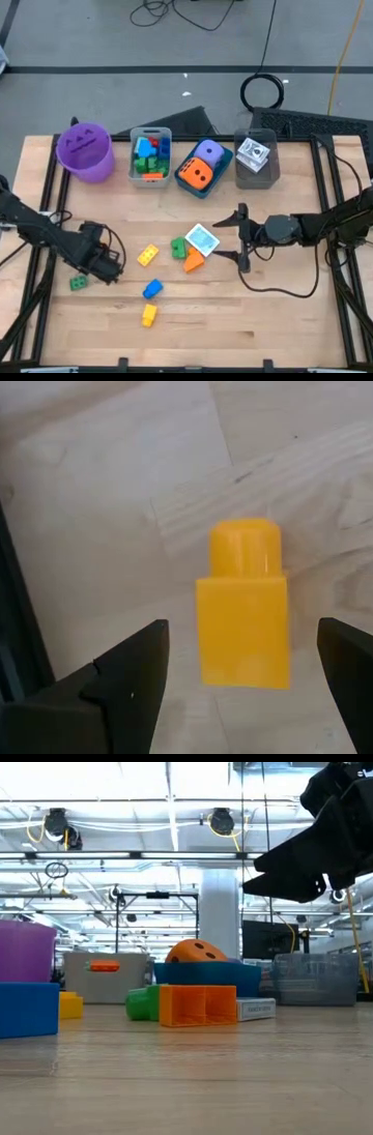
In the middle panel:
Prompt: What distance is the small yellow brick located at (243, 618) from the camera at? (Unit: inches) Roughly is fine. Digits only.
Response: 5

